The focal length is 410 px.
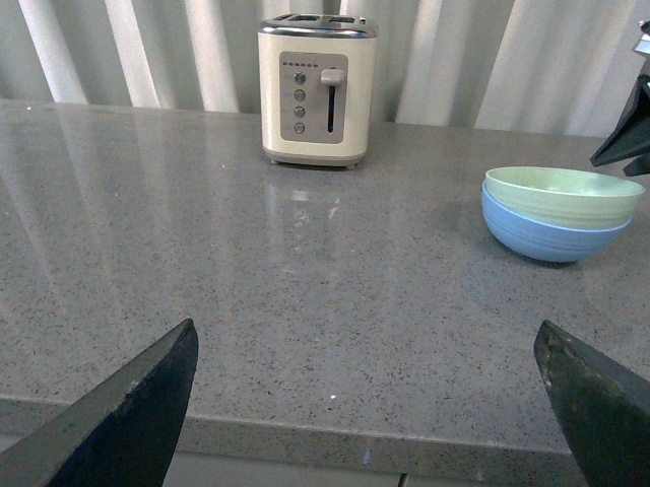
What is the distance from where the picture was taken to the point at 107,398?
7.1 cm

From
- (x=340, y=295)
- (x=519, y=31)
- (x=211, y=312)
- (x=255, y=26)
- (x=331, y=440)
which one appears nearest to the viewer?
(x=331, y=440)

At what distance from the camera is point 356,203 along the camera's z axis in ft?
1.64

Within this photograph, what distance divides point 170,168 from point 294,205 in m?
0.21

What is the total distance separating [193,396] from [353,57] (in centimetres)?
41.9

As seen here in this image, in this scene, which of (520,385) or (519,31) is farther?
(519,31)

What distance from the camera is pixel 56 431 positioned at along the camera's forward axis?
0.06 m

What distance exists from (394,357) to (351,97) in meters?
0.35

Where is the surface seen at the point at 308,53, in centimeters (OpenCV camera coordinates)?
(-2.0, -23.8, 48.8)

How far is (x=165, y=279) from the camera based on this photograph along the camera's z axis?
0.36 metres

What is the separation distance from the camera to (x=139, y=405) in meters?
0.07

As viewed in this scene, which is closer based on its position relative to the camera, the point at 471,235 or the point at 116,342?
the point at 116,342

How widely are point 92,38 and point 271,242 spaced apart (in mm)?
701

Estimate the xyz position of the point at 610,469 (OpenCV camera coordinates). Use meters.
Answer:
(0.055, 0.042, 0.078)

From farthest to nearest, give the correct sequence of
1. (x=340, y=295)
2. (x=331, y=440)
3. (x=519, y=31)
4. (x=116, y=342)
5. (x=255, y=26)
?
(x=255, y=26) → (x=519, y=31) → (x=340, y=295) → (x=116, y=342) → (x=331, y=440)

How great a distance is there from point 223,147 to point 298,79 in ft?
0.68

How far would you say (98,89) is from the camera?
0.86 meters

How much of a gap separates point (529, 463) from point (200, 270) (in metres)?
0.29

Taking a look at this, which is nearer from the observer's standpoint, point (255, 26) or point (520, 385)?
point (520, 385)

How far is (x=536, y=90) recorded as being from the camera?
0.77 m

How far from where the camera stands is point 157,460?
0.08 m

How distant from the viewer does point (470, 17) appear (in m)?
0.71

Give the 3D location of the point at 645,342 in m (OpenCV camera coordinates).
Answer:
(0.247, 0.072, 0.310)
